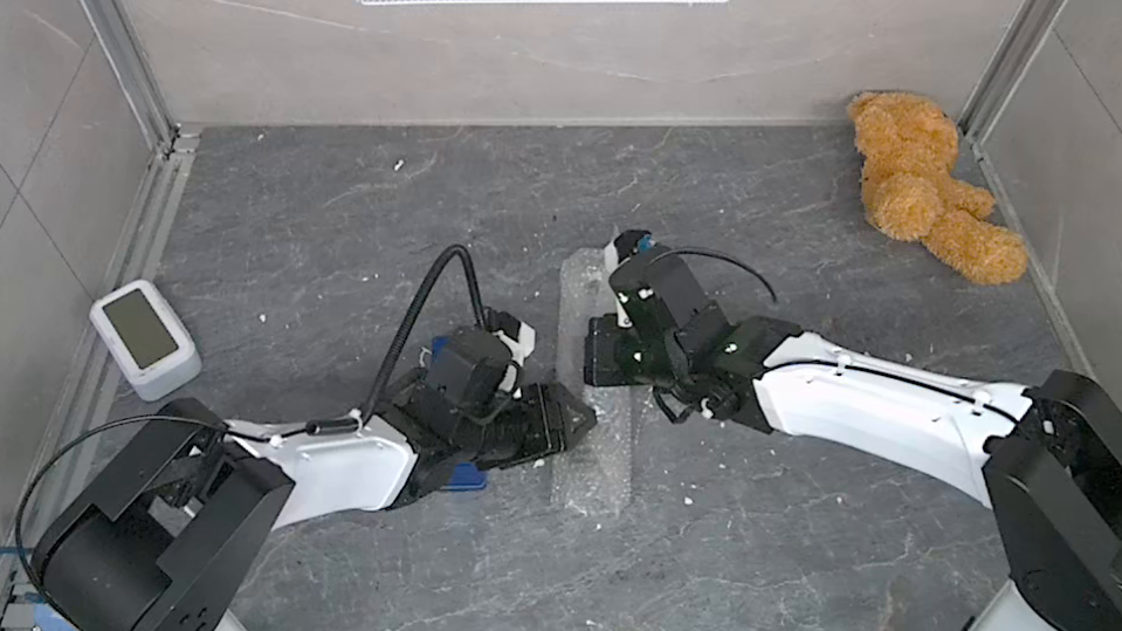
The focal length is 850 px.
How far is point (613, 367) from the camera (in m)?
0.80
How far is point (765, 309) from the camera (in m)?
1.05
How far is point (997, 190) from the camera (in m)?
1.23
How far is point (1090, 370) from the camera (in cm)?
104.5
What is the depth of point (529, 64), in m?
1.20
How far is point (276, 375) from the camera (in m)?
0.99
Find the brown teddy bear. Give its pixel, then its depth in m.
(907, 143), 1.103 m
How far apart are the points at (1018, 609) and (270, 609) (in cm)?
64.5
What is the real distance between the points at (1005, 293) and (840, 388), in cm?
61.7
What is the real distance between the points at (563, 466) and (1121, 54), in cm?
79.3
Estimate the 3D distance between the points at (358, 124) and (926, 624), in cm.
92.8
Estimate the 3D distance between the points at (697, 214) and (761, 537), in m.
0.42
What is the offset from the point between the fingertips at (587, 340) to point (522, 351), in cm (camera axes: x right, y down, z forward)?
-6.9, 0.6, -3.7
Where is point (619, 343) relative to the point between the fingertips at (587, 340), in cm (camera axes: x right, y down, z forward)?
2.2, -1.4, -10.7
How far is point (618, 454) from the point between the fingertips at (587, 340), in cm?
12.0
